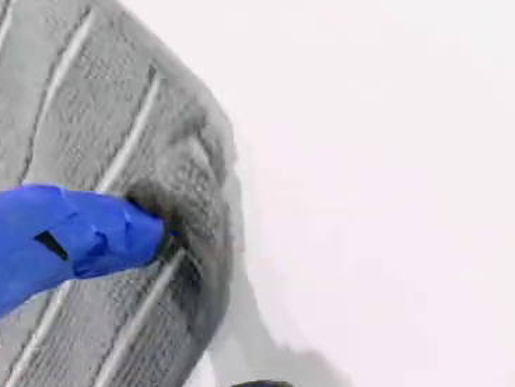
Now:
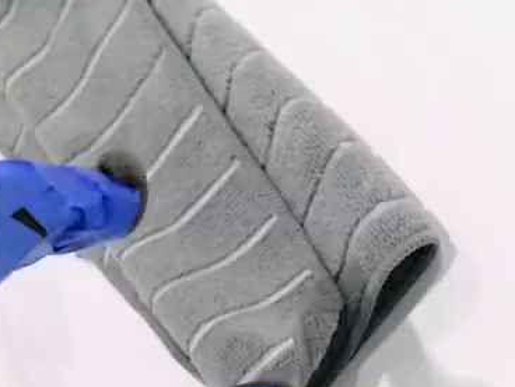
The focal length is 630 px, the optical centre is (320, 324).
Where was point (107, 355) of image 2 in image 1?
out of view
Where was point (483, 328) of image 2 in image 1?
out of view
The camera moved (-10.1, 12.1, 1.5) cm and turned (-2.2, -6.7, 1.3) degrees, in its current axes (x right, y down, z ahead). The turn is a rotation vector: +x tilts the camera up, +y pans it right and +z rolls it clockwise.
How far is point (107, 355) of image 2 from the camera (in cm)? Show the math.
Same point in image 1: out of view, so can't triangulate
Estimated depth ≈ 29.3 cm
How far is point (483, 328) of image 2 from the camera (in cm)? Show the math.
Same point in image 1: out of view, so can't triangulate
Estimated depth ≈ 19.7 cm
